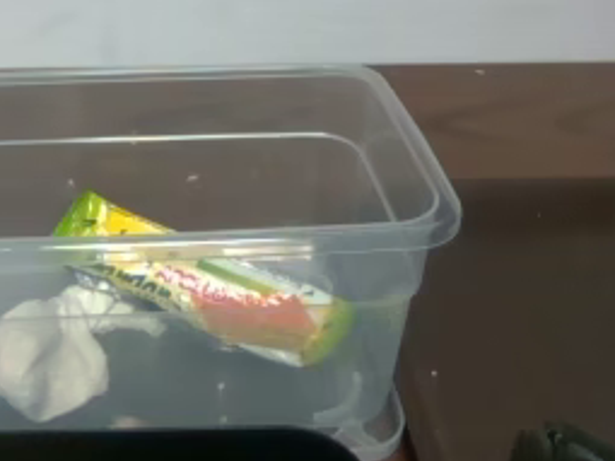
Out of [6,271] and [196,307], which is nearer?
[6,271]

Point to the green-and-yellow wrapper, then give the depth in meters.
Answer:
(206, 286), 0.250 meters

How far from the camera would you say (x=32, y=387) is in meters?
0.27

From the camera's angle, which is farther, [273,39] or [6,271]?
[273,39]

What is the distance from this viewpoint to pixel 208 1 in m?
0.58

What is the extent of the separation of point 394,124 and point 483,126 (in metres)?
0.26

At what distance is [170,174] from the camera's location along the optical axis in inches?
14.56

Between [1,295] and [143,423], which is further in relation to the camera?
[143,423]

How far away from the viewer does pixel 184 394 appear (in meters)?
0.29

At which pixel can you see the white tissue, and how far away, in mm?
(49, 356), 261 mm

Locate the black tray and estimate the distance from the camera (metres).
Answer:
[97, 454], 0.258 metres

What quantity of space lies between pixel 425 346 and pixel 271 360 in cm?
10.1

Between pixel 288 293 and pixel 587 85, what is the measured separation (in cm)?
43.8

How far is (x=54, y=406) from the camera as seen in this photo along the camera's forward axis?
10.96 inches

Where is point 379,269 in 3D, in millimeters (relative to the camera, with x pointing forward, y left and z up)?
(263, -22, -12)

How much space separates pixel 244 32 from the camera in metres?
0.60

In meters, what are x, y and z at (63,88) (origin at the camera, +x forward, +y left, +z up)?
(0.336, 0.109, 0.064)

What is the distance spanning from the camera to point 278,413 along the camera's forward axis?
30.5cm

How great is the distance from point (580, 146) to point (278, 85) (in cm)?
26.0

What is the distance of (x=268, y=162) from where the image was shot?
0.37 m
